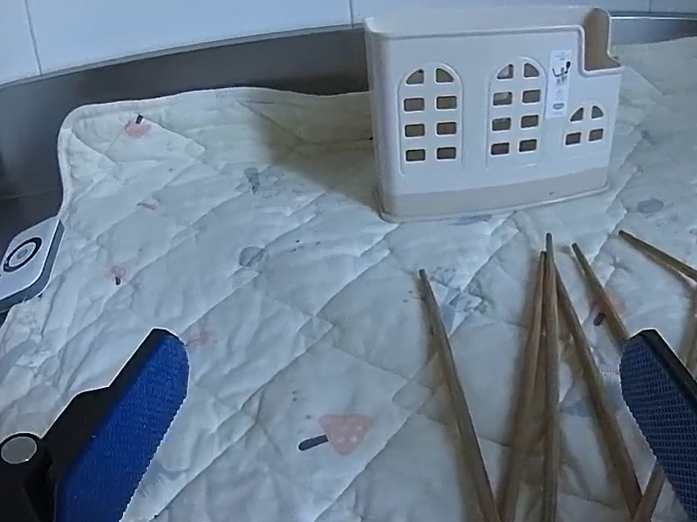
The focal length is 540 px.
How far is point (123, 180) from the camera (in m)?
0.464
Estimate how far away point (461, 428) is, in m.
0.238
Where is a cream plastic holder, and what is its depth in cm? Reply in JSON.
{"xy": [494, 109], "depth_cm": 36.8}
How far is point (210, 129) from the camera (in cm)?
47.8
